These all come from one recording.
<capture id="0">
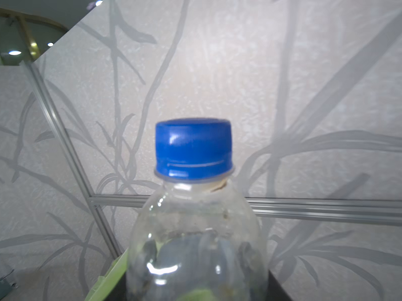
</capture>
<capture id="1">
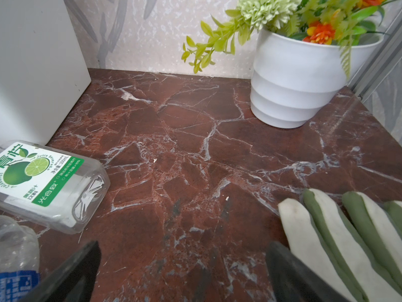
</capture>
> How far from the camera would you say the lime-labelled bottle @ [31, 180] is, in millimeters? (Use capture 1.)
144 millimeters
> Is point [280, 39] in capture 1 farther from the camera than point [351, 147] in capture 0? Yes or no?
no
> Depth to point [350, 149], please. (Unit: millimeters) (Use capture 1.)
267 millimeters
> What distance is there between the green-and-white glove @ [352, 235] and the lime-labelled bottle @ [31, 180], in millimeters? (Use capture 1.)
306 millimeters
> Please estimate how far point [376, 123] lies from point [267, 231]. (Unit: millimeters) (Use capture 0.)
329 millimeters
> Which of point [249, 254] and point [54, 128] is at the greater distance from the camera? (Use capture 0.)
point [54, 128]
